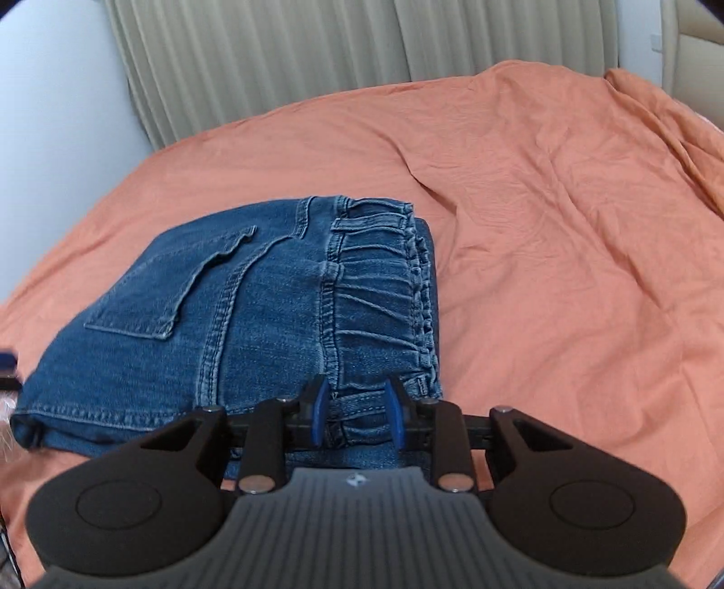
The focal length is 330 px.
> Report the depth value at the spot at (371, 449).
~12.3 cm.
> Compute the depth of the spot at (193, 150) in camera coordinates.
~75.7 cm.
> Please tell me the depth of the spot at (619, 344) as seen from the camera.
~14.7 cm.
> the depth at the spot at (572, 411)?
~13.1 cm.
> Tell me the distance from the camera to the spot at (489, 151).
~38.5 cm.
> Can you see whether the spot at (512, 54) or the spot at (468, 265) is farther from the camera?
The spot at (512, 54).
